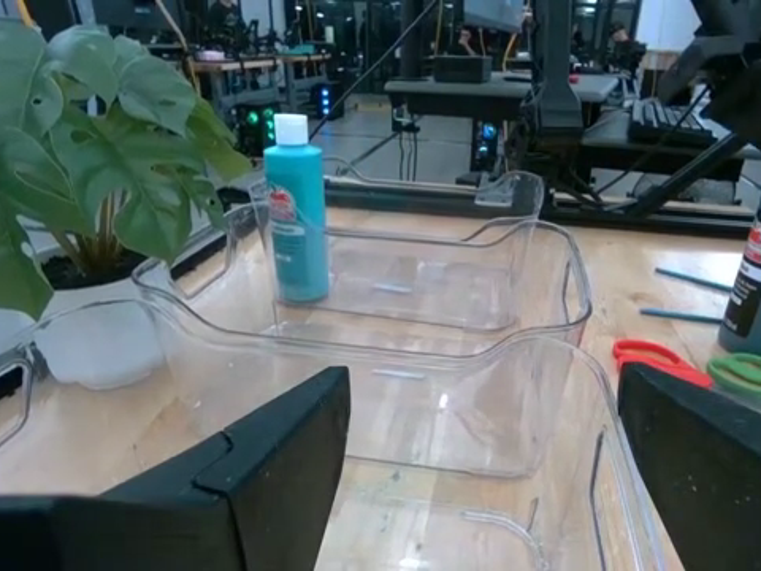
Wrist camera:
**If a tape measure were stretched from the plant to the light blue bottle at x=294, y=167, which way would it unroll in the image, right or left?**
right

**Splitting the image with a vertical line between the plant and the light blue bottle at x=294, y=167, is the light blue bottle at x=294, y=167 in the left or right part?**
right

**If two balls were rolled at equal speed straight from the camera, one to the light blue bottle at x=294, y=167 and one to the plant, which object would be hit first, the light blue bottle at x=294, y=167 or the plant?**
the plant

